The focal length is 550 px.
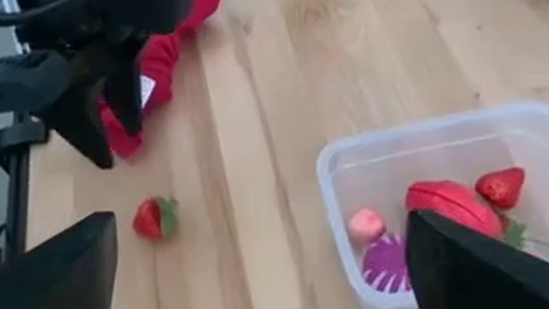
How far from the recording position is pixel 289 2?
0.600 metres

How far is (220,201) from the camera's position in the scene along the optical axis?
46.9 cm

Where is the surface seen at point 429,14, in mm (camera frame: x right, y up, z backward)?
(155, 143, -574)

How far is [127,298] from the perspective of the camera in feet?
1.399

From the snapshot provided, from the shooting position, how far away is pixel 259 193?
18.60 inches

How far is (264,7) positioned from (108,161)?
1.015 ft

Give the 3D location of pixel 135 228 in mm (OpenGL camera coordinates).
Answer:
(-117, -62, -449)

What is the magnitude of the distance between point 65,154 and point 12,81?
10.35 inches

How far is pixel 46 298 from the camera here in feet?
0.225

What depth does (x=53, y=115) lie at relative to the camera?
32.3cm

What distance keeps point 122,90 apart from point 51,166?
0.166 meters

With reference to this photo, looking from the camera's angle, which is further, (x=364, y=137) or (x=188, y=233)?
(x=188, y=233)

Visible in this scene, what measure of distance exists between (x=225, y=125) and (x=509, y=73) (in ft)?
0.867

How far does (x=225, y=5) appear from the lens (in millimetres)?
605

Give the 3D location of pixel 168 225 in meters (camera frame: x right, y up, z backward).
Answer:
(-0.089, -0.058, -0.444)

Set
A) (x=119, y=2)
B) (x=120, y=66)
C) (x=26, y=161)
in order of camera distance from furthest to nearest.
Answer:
1. (x=26, y=161)
2. (x=120, y=66)
3. (x=119, y=2)

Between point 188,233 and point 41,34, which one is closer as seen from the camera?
point 41,34

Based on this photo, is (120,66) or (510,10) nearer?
(120,66)

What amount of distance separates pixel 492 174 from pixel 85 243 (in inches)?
15.72

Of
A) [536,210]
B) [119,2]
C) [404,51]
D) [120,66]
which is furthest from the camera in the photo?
[404,51]

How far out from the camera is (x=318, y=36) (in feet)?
1.869

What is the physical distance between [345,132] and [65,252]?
1.418 ft

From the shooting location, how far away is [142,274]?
1.432ft
